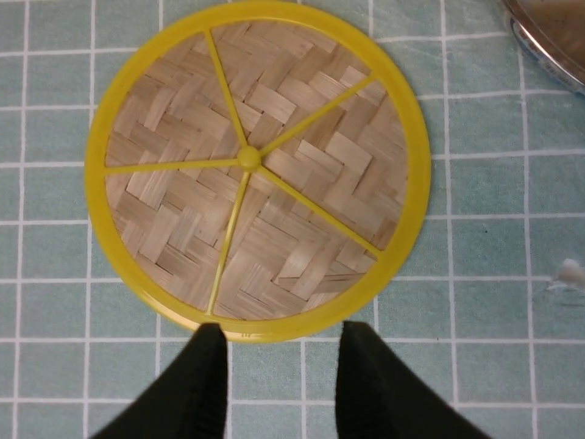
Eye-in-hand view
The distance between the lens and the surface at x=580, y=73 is 29.2 centimetres.
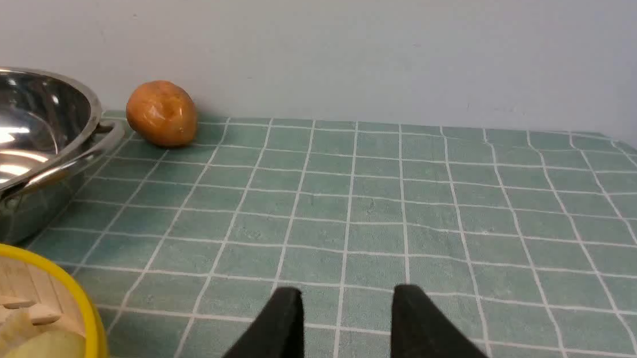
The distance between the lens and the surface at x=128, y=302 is 35.5 centimetres.
